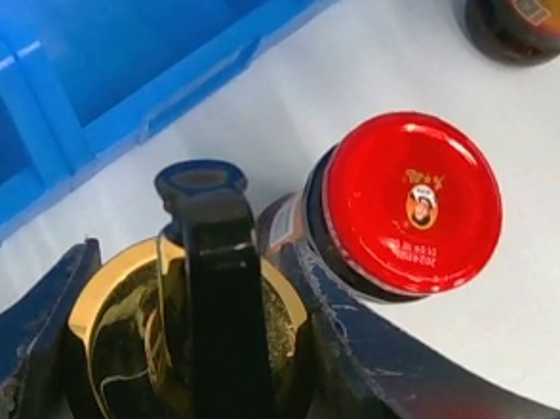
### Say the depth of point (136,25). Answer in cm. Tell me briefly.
Approximately 39.5cm.

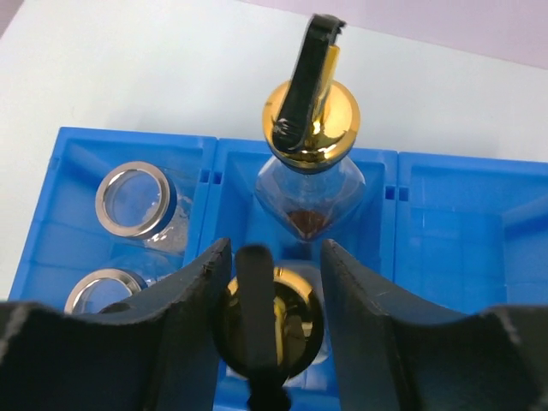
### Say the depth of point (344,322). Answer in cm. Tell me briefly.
Approximately 10.0cm.

